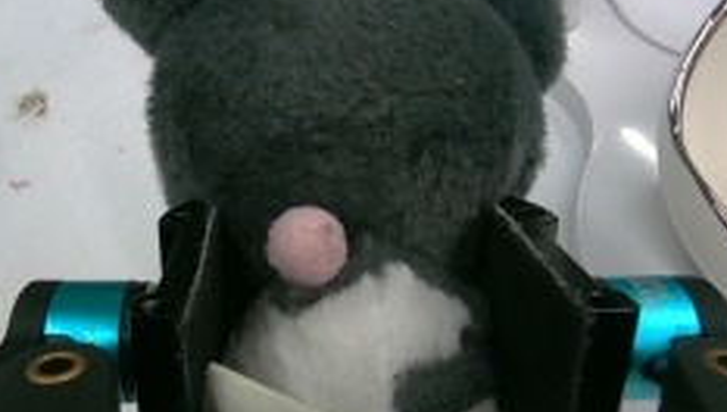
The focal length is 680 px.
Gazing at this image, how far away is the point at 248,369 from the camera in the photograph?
0.279ft

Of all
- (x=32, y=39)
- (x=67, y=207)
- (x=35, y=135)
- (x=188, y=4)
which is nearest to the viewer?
(x=188, y=4)

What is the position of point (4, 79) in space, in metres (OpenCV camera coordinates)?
(-0.204, -0.072, 0.365)

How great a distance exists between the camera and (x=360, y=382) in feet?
0.263

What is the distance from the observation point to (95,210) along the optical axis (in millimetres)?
304

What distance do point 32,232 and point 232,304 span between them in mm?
250

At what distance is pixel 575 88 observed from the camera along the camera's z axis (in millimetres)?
306

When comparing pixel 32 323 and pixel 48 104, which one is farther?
pixel 48 104

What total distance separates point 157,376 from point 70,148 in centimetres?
29.2

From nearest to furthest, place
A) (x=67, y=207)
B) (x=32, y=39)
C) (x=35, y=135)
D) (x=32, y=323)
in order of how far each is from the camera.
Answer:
(x=32, y=323)
(x=67, y=207)
(x=35, y=135)
(x=32, y=39)

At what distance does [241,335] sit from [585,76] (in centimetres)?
25.7

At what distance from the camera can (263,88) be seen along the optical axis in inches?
3.23

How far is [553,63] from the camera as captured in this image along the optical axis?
0.107 m

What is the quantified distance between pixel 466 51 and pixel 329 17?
1.7 cm

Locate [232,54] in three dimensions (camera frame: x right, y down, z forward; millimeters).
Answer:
(-17, -19, 85)

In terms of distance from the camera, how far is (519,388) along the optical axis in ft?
0.285

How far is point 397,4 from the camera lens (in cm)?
8.6

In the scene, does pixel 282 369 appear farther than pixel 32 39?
No

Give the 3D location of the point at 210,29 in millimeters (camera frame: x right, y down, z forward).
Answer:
(-20, -23, 88)

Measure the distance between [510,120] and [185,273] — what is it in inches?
1.82

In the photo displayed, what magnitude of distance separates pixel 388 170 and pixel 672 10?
1.005ft

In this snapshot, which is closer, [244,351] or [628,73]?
[244,351]

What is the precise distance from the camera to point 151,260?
0.285 meters
